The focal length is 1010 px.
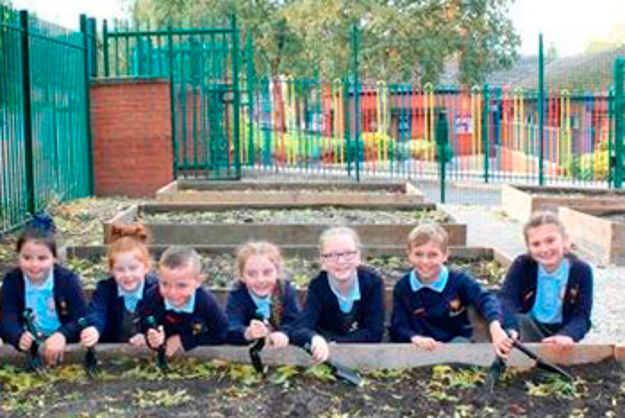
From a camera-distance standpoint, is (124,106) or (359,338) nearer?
(359,338)

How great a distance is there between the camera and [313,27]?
33.9 meters

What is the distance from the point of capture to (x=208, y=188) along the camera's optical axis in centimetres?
1440

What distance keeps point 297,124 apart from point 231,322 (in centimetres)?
1958

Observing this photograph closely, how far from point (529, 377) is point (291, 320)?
1.14 meters

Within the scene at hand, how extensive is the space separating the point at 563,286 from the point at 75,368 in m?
2.49

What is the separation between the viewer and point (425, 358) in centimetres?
470

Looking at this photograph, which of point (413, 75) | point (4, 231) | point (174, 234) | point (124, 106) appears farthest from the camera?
point (413, 75)

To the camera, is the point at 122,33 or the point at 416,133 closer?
the point at 122,33

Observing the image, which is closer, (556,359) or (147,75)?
(556,359)

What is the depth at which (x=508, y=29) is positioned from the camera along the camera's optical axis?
116ft

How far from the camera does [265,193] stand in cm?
1217

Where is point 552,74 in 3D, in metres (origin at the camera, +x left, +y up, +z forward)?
(-11.73, 6.58, 49.68)

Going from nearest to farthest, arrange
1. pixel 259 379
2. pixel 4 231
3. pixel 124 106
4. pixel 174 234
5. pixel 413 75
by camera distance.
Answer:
1. pixel 259 379
2. pixel 174 234
3. pixel 4 231
4. pixel 124 106
5. pixel 413 75

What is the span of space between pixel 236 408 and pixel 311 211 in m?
7.08

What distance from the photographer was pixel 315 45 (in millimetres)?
34363

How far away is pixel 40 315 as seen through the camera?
4.96 meters

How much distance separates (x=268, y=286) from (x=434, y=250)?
2.73 ft

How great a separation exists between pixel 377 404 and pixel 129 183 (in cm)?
1309

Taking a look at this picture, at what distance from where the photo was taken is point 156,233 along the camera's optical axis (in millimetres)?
8929

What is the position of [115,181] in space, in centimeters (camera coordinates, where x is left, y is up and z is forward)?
(330, 46, 1675)

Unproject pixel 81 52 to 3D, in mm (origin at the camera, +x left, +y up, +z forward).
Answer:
(3693, 2493, 16054)

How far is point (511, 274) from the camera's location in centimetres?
531
